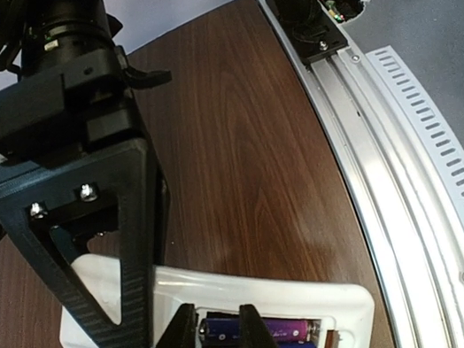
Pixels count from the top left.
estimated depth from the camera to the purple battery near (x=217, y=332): 0.09 m
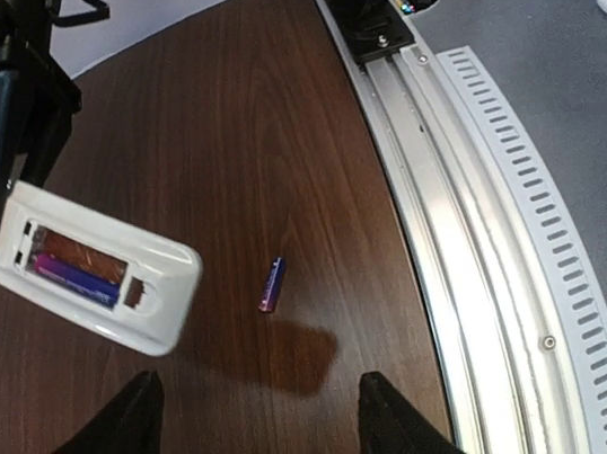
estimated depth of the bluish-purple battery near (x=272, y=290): 0.28 m
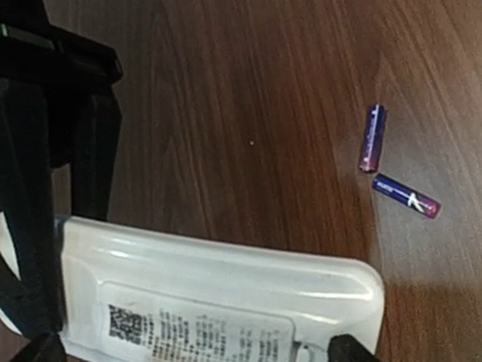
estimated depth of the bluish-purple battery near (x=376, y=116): 0.26 m
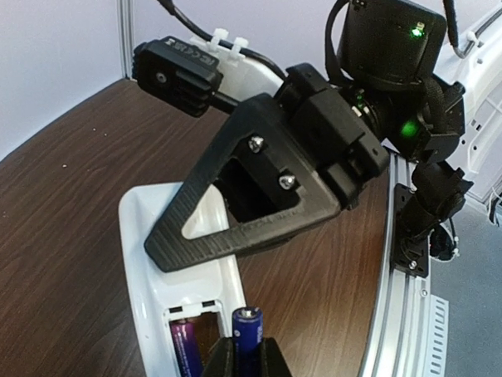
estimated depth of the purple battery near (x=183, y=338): 0.10 m
